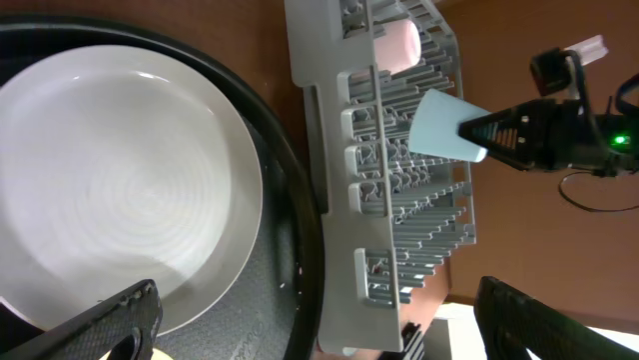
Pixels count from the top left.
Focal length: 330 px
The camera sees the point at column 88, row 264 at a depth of 195 millimetres.
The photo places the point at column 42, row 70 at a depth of 171 millimetres.
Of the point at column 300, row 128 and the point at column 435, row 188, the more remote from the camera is the point at column 435, row 188.
